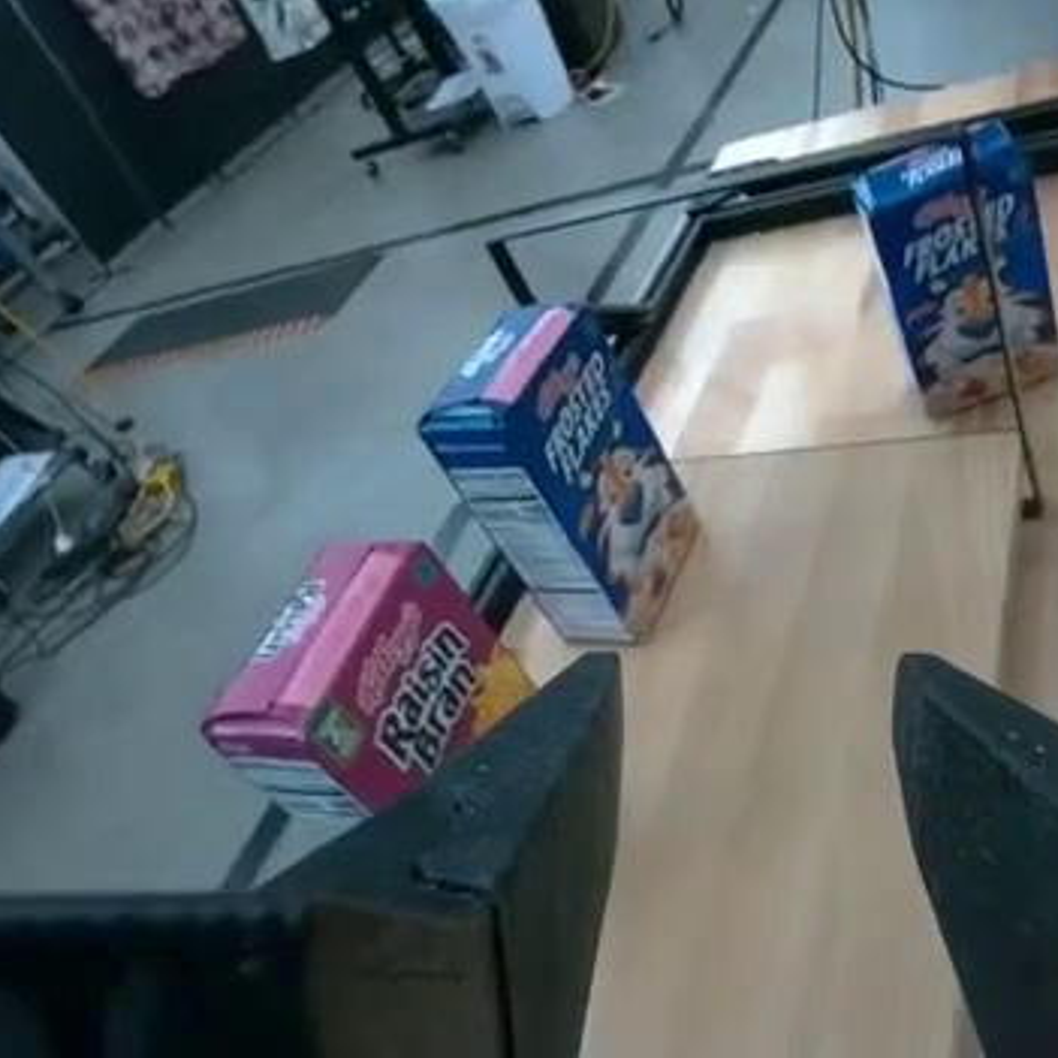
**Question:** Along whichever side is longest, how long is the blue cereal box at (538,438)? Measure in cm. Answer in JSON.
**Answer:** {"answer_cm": 13.0}

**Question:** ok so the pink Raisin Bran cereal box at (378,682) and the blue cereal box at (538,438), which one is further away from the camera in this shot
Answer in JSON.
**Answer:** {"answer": "blue cereal box"}

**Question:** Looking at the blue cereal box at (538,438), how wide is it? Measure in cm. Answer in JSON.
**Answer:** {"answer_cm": 7.8}

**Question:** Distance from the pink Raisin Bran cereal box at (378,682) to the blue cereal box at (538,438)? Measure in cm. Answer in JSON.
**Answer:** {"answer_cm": 11.0}

